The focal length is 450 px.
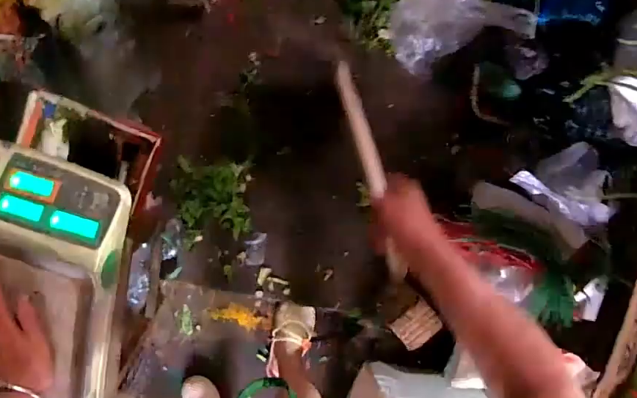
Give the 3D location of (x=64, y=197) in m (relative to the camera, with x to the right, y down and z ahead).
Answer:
(-0.288, 0.005, 0.458)

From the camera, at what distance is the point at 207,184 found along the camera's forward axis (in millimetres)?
953

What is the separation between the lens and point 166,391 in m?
1.069

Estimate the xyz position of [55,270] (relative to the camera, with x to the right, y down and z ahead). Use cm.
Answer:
(-28.2, 8.5, 42.7)

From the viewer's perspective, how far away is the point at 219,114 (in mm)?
968

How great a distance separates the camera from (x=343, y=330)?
42.57 inches

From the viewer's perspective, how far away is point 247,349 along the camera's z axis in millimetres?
1110

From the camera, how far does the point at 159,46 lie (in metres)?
0.888

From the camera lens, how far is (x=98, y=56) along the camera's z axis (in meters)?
0.815

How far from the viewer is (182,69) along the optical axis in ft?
3.006

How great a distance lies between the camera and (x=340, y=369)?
3.600ft
